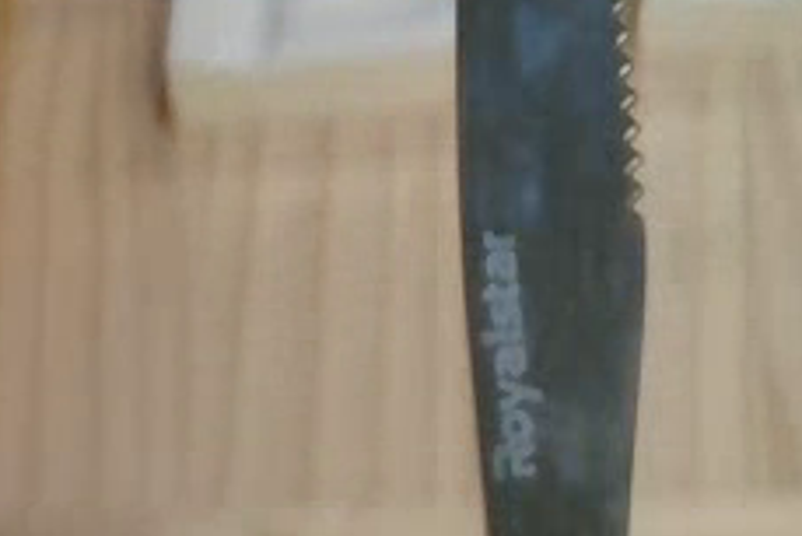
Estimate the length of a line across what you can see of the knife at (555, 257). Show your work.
Physical size ≈ 1.4 cm
Edges: (464, 260), (643, 256)
Apparent size = √((643 - 464)² + (260 - 256)²) = 179 px
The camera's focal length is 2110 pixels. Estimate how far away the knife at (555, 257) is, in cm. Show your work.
Distance from the camera = focal length · physical size / apparent size = 2110 · 1.4 / 179 = 16.5 cm
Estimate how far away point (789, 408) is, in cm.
45.3
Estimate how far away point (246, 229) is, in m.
0.502
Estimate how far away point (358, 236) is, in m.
0.495
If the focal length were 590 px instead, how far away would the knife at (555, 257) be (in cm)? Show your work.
Distance from the camera = focal length · physical size / apparent size = 590 · 1.4 / 179 = 4.6 cm
